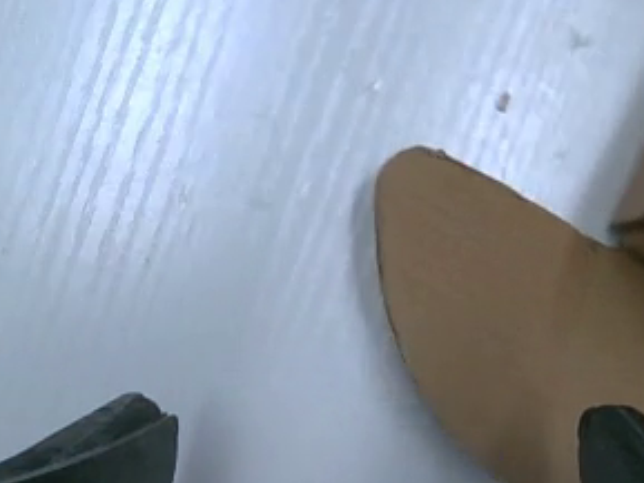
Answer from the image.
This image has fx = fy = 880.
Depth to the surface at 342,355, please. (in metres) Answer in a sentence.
In this image, the depth of the surface at 342,355 is roughly 0.187 metres.
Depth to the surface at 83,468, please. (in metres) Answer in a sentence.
In this image, the depth of the surface at 83,468 is roughly 0.109 metres.
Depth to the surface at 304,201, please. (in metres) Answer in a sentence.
In this image, the depth of the surface at 304,201 is roughly 0.189 metres.
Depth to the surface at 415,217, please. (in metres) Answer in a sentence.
In this image, the depth of the surface at 415,217 is roughly 0.184 metres.
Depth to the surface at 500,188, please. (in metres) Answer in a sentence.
In this image, the depth of the surface at 500,188 is roughly 0.185 metres.
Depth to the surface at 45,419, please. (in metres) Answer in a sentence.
In this image, the depth of the surface at 45,419 is roughly 0.185 metres.
